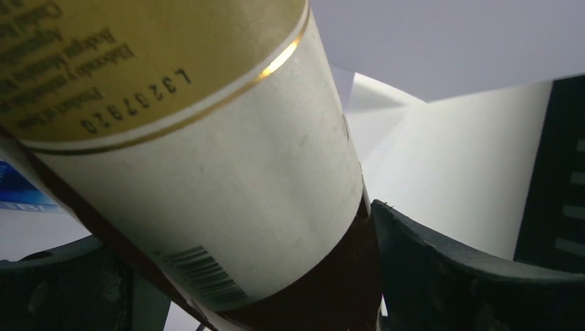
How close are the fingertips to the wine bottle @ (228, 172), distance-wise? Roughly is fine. roughly 3 inches
